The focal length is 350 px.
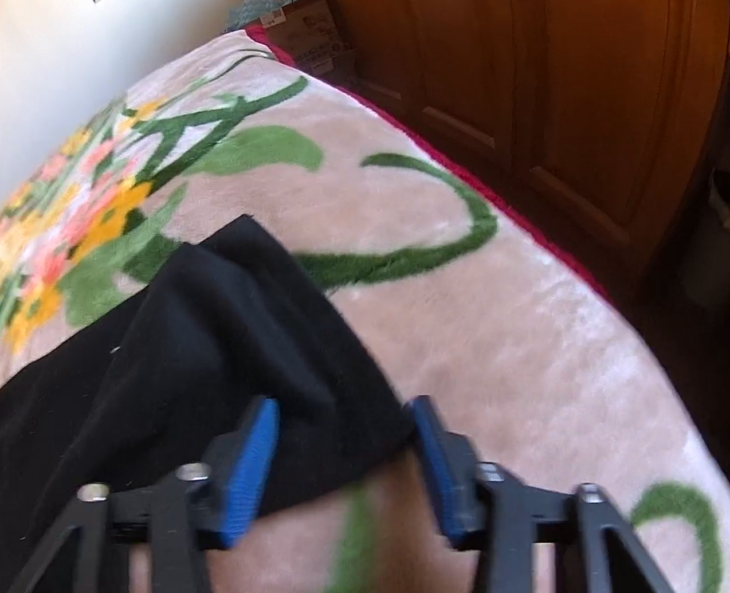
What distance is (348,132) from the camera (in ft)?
0.80

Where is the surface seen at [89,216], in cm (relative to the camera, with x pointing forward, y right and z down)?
(25.1, -25.4, -8.0)

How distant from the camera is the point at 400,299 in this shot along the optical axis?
0.15m

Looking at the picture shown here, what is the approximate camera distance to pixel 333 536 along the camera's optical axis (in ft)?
0.31

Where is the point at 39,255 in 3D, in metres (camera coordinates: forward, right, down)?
(0.259, -0.349, -0.054)

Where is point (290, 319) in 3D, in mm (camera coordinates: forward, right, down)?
(134, -29, 9)

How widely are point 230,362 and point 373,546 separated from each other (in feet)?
0.28

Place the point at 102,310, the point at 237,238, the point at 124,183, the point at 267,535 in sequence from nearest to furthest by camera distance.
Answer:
the point at 267,535
the point at 237,238
the point at 102,310
the point at 124,183

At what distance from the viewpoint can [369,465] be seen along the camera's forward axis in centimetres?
10.5

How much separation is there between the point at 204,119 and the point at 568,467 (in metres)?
0.37

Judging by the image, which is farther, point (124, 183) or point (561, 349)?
point (124, 183)

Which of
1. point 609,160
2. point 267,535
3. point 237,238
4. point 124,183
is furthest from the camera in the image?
point 609,160

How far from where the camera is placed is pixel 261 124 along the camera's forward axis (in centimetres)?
25.8

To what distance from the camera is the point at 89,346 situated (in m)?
0.15

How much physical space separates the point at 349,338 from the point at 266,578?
0.09m

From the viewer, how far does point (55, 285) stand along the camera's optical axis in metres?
0.21

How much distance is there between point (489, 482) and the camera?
7.1 cm

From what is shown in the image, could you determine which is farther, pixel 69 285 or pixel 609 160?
pixel 609 160

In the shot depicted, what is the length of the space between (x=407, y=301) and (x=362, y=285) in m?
0.02

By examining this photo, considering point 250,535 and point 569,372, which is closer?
point 250,535

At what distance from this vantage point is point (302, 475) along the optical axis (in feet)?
0.35

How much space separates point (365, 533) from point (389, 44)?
1108 mm

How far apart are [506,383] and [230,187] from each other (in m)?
0.20
